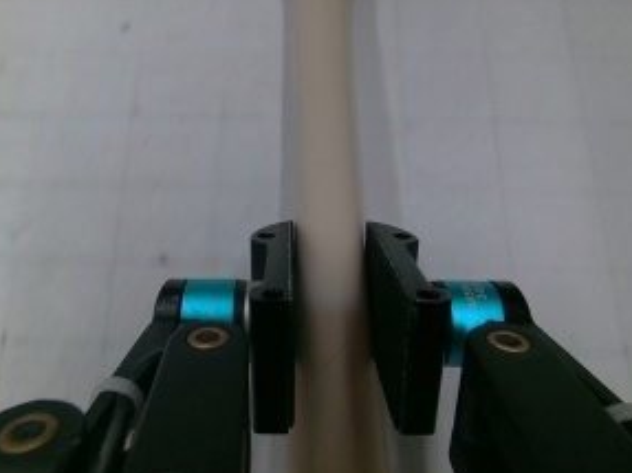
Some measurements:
the depth at point [333, 232], in cm?
9
In three-dimensional space, how far apart are point [80, 137] and point [164, 157], in cm?
2
Distance between point [190, 214] and point [498, 38] please
Answer in cm.
10
what is distance of point [164, 157] to the camera
Answer in cm.
12
Depth to point [340, 104], please. Answer in cm.
11
